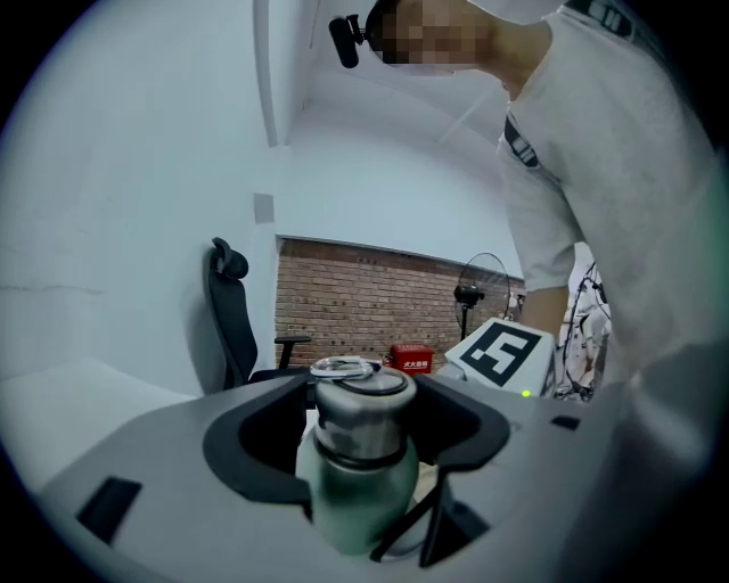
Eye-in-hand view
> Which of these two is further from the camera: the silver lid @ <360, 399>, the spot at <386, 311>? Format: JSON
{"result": "spot at <386, 311>"}
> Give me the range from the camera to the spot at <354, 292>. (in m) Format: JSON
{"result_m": 1.613}
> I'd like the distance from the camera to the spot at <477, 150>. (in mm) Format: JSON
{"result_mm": 2102}
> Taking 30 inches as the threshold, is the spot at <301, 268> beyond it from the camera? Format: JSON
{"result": true}
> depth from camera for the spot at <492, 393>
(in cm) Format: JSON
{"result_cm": 6.7}
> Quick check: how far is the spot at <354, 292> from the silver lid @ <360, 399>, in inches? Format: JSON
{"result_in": 60.4}
